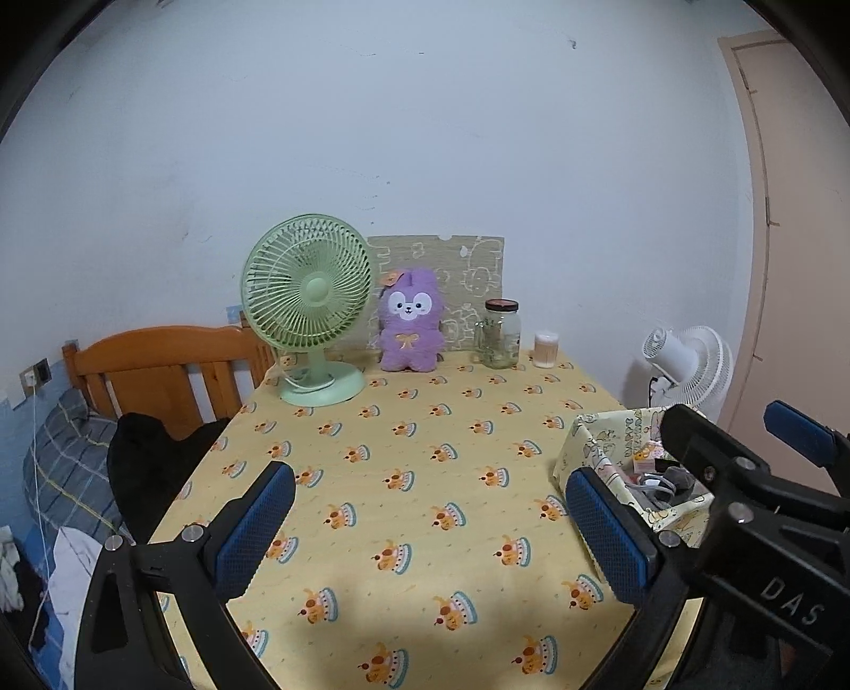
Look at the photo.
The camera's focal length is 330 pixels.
Prompt: Pulled directly away from the camera, would the green desk fan lead the way ahead of the purple plush toy?
a: yes
b: no
Response: b: no

Prompt: A rangefinder aimed at the green desk fan accidentally measured the purple plush toy instead. Is the resulting reading for the green desk fan too low or too high?
a: too low
b: too high
Response: b: too high

